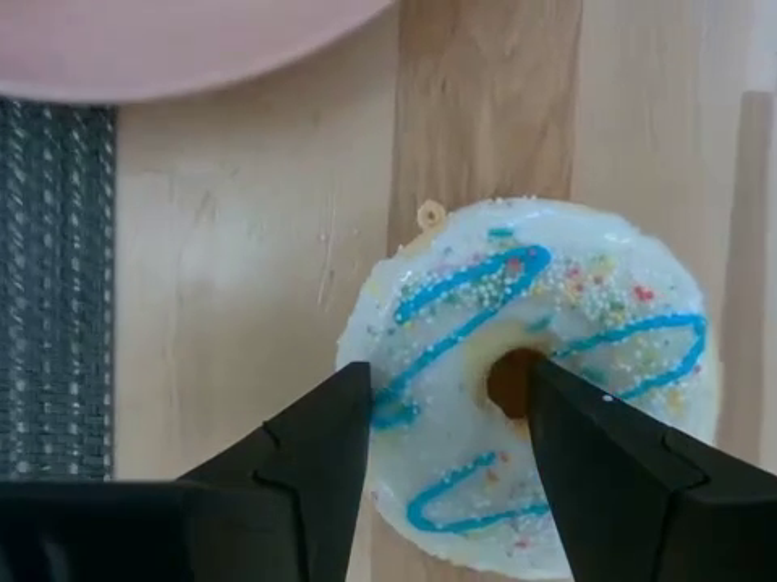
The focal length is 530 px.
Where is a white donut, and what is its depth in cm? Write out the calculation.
Location: (536, 275)
Edge pixels: (378, 509), (660, 242)
Size in pixels = √((660 − 378)² + (509 − 242)²) = 388 px
True size ≈ 7.7 cm
Depth = focal length × true size ÷ size in pixels = 530 × 7.7 ÷ 388 = 10.5 cm
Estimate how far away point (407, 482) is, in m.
0.104
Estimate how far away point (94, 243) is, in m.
0.117
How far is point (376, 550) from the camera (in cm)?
12.5
